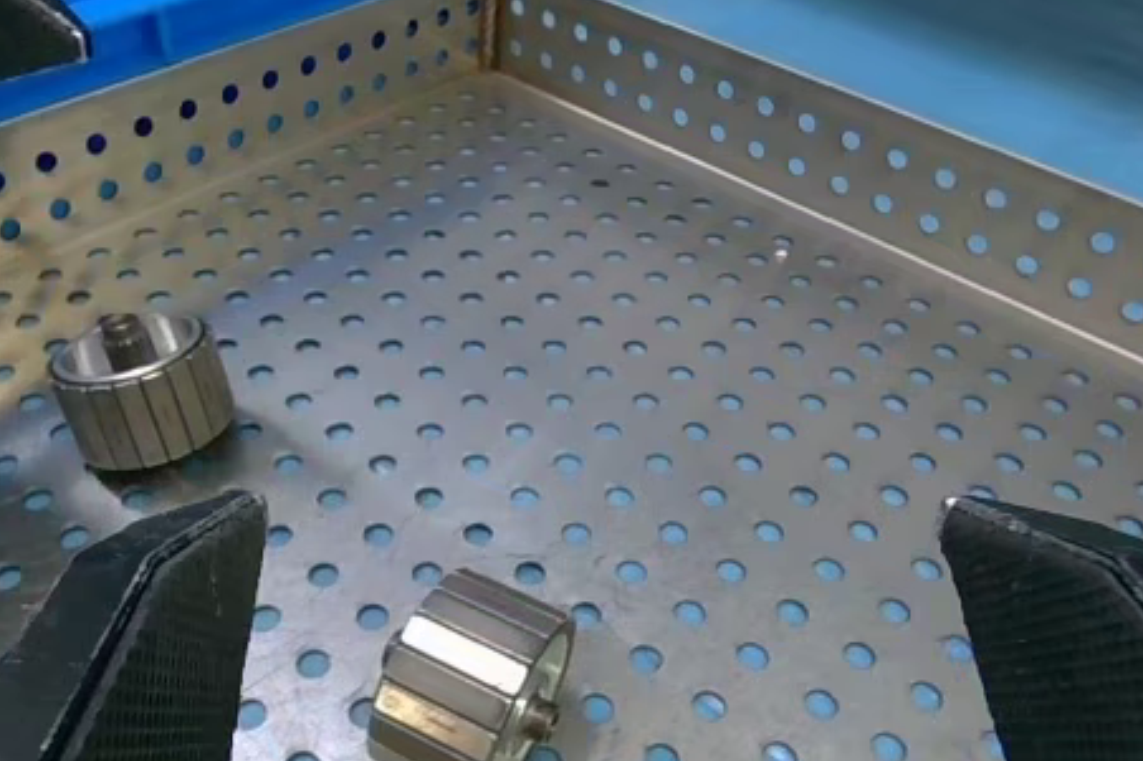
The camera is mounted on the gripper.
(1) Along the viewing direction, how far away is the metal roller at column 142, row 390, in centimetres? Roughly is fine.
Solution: approx. 21 centimetres
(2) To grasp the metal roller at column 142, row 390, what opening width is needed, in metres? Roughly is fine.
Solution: approx. 0.03 metres
